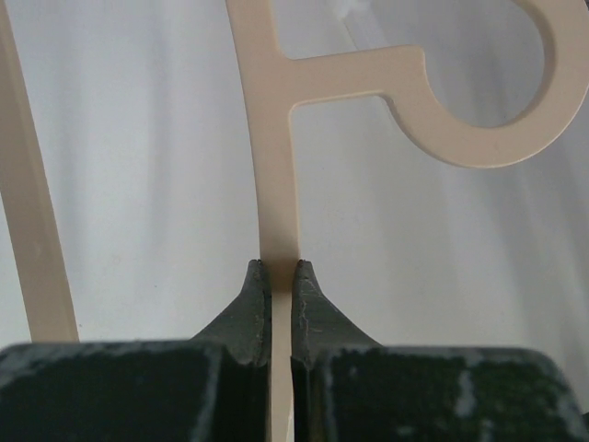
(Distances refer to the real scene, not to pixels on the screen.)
- d(the point at x=167, y=169, the point at x=127, y=75): 8.8 centimeters
- d(the point at x=329, y=395, the point at x=560, y=98): 15.6 centimeters
- the point at x=449, y=209 camera depth: 47.4 centimeters
- the point at x=329, y=395 z distance from camera: 3.3 centimeters
- the point at x=127, y=75 depth estimate: 33.4 centimeters
- the point at x=496, y=174 camera depth: 53.0 centimeters
